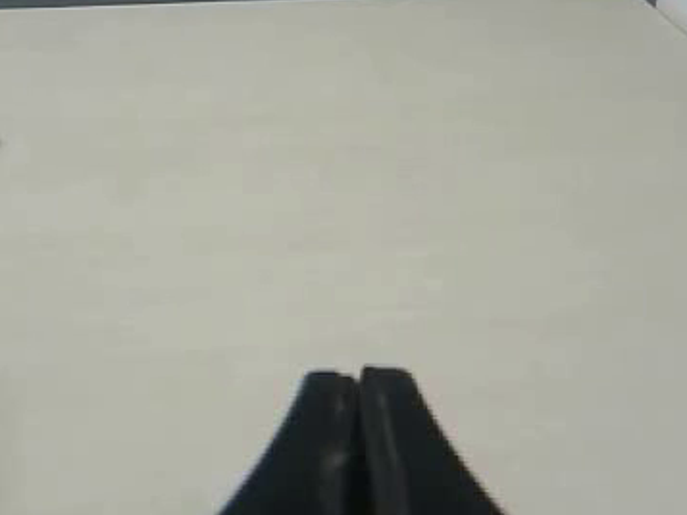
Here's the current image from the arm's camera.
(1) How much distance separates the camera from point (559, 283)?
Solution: 16.8 inches or so.
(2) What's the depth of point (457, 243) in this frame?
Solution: Looks like 17.7 inches.
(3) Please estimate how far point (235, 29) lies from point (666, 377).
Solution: I get 14.8 inches.
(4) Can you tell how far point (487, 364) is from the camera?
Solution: It's 15.2 inches away.
